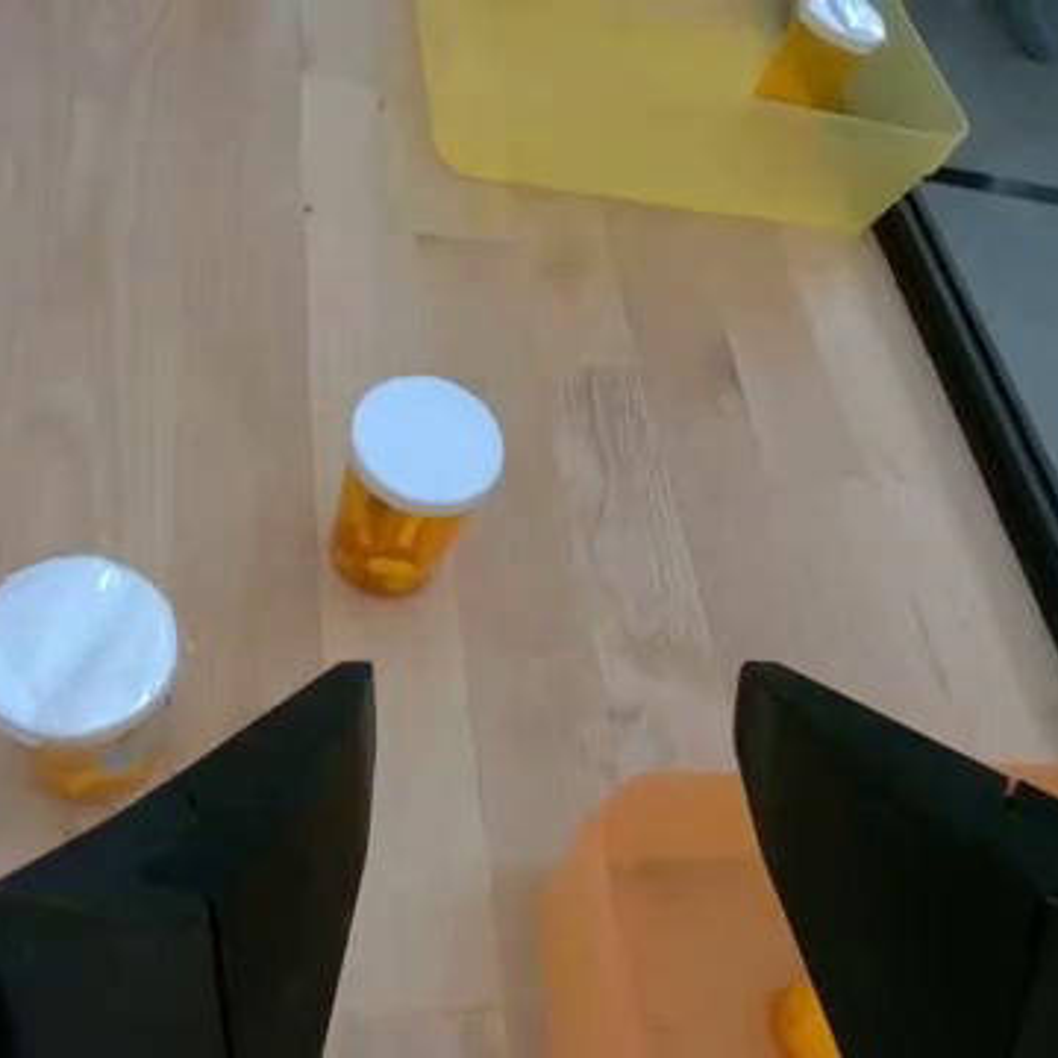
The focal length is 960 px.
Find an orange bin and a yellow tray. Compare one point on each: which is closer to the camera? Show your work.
Orange bin: pixel (671, 950), depth ≈ 28.2 cm
Yellow tray: pixel (592, 89), depth ≈ 40.1 cm
Depths: 28.2 < 40.1
Closer: orange bin
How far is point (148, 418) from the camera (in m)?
0.327
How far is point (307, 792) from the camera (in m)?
0.076
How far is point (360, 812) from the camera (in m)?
0.095
